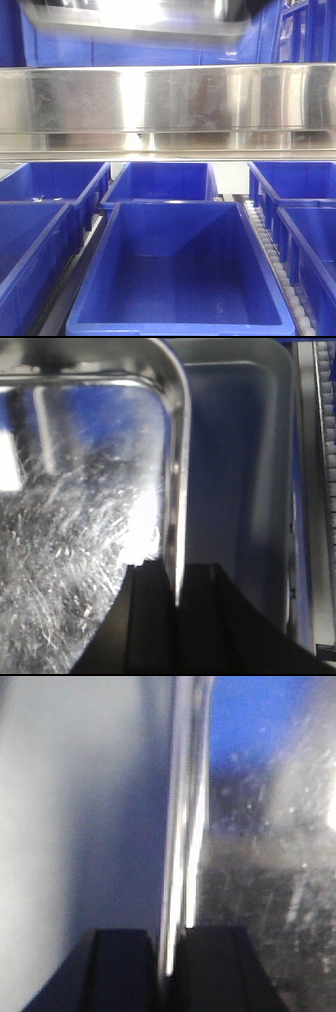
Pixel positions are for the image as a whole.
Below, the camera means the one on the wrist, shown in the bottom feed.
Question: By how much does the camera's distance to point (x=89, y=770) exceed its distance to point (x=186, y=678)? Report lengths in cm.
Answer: 10.5

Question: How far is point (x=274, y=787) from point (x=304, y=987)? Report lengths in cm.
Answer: 5.4

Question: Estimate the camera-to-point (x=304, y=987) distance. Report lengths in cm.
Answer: 15.8

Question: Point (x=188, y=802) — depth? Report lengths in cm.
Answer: 14.6

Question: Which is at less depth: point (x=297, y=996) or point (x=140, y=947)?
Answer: point (x=140, y=947)

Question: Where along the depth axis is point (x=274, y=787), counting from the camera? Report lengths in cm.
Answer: 16.4

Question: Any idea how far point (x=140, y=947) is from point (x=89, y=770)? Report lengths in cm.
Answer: 17.5

